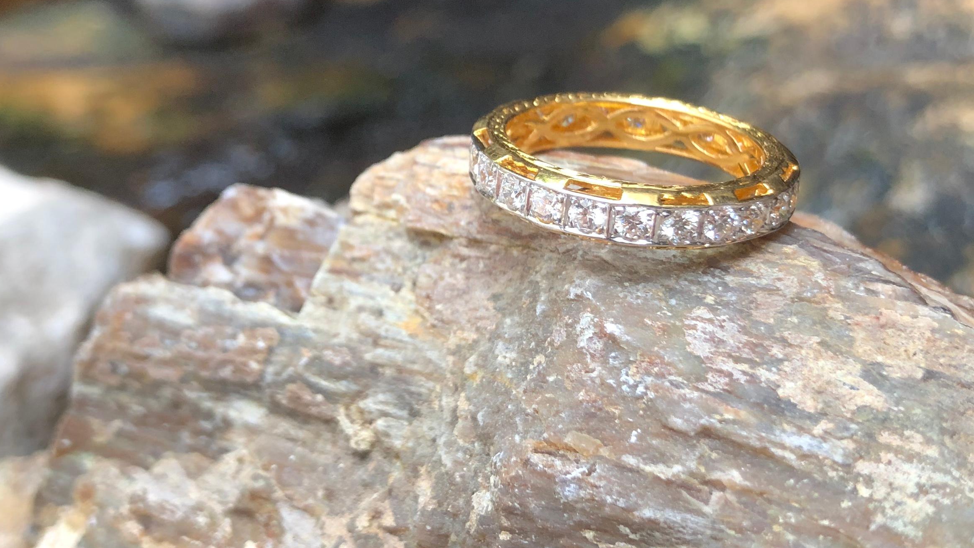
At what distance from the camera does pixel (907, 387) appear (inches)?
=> 3 in.
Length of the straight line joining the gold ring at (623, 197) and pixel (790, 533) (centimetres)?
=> 2 cm.
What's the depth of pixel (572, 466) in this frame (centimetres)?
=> 9 cm.
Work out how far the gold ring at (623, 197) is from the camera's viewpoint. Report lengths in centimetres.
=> 9 cm.
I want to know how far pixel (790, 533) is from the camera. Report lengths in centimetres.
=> 8 cm.
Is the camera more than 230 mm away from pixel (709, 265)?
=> No.
